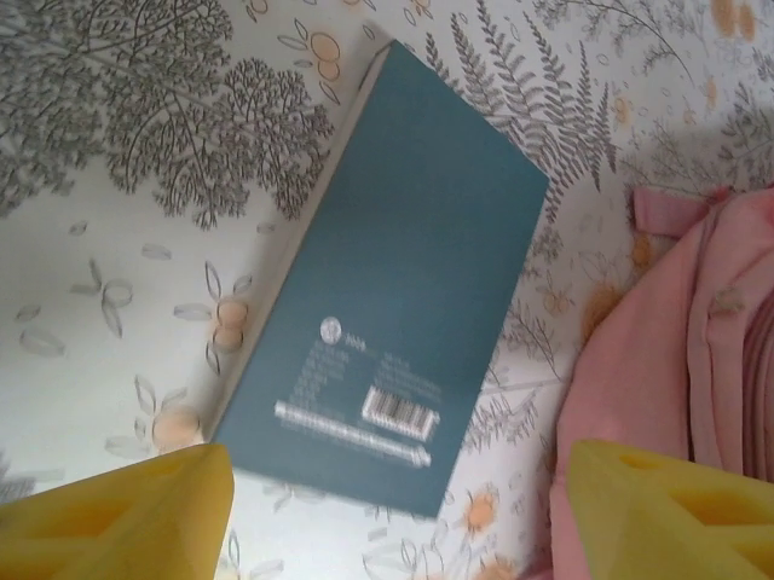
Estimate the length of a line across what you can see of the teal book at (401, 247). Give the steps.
Real span ≈ 14.7 cm
Edges: (318, 489), (455, 93)
Span in pixels = √((455 − 318)² + (489 − 93)²) = 419 px
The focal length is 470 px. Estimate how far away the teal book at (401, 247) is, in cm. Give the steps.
Distance from the camera = focal length × real span ÷ span in pixels = 470 × 14.7 ÷ 419 = 16.5 cm
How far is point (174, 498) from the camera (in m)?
0.072
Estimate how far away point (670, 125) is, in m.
0.295
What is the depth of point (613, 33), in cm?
26.1
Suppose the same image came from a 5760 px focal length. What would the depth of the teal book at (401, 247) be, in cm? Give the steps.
Distance from the camera = focal length × real span ÷ span in pixels = 5760 × 14.7 ÷ 419 = 202.1 cm
